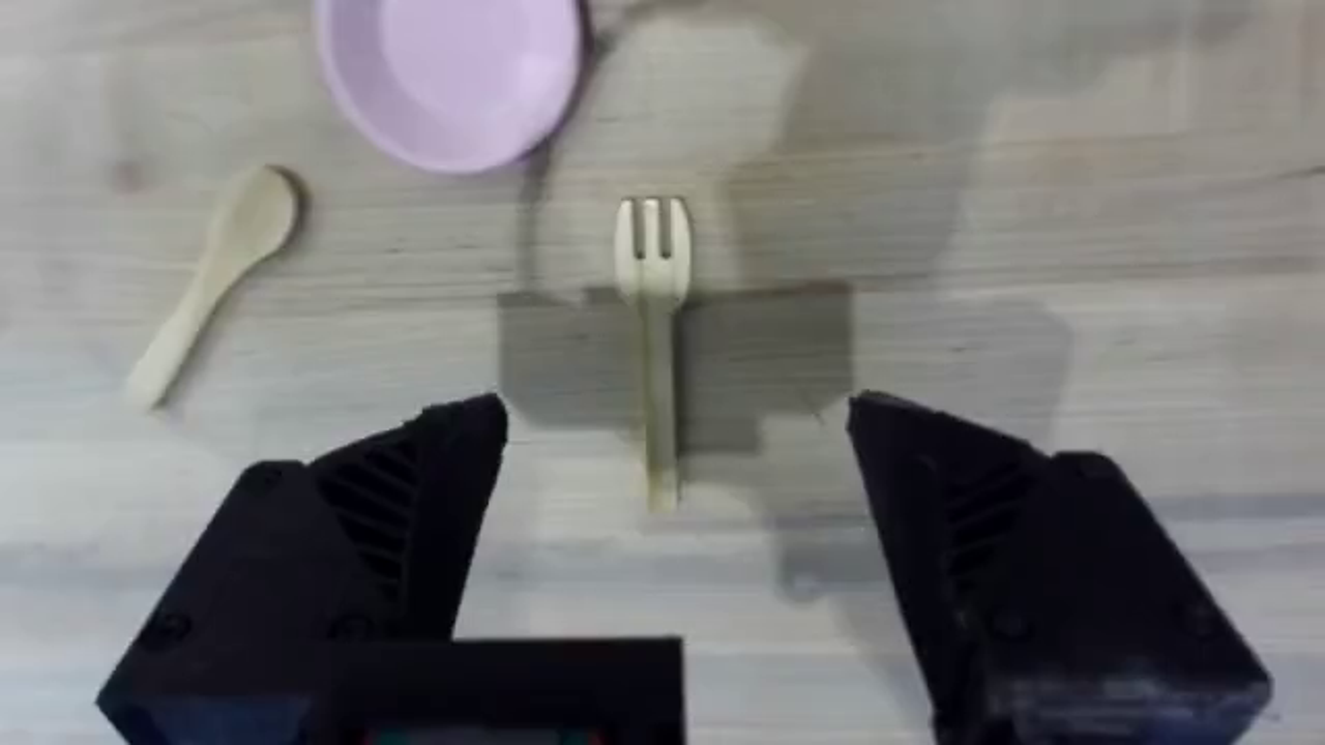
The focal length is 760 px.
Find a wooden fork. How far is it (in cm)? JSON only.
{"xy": [653, 330], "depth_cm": 25.7}
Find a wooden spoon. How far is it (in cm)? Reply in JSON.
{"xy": [208, 280], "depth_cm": 26.3}
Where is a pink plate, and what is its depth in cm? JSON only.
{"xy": [450, 75], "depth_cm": 23.3}
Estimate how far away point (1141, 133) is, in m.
0.226
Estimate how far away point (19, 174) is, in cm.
26.1
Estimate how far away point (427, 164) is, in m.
0.236
